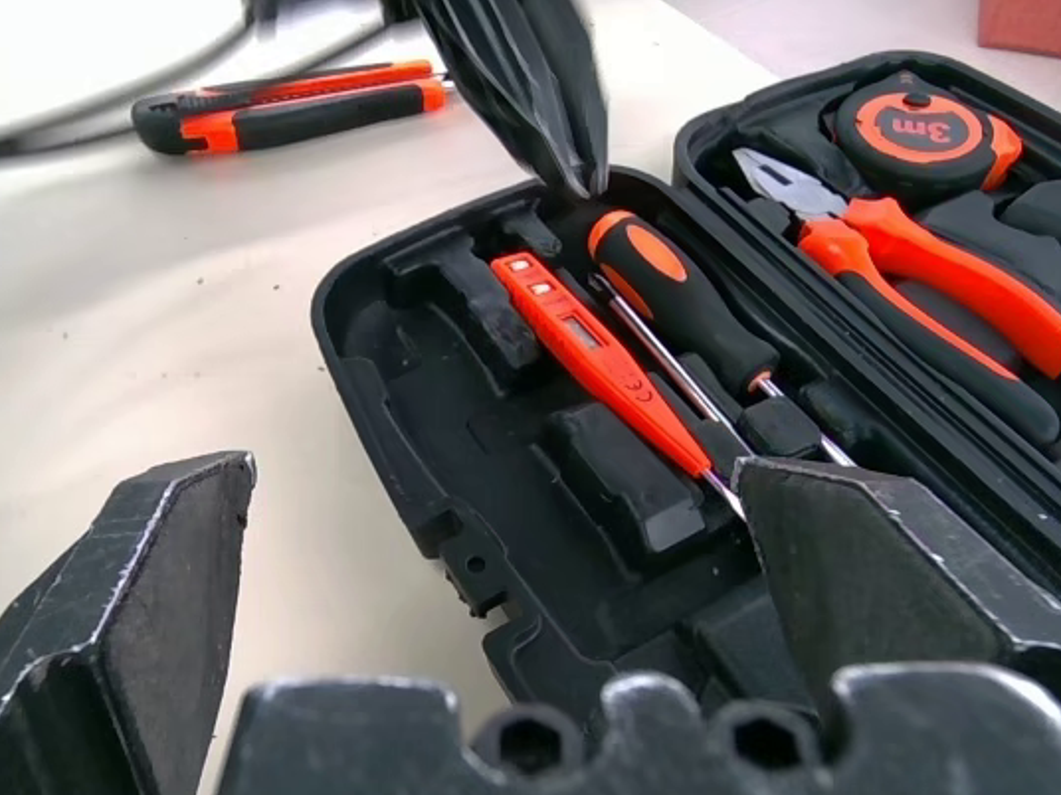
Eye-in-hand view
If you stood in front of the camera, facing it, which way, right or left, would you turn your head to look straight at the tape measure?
left
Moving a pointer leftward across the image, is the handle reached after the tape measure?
yes
